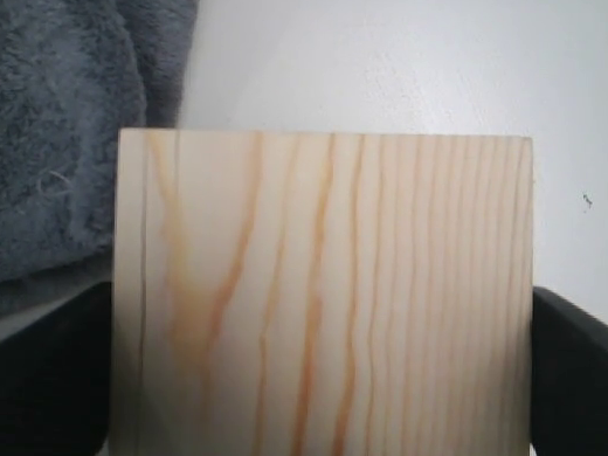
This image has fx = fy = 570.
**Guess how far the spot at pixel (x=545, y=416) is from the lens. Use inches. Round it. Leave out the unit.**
4

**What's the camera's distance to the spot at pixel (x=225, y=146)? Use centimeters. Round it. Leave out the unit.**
10

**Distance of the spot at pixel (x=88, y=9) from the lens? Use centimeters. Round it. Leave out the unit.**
12

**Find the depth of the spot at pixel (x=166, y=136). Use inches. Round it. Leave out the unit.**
4

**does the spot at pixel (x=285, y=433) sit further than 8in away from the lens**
No.

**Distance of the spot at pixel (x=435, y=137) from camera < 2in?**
No.

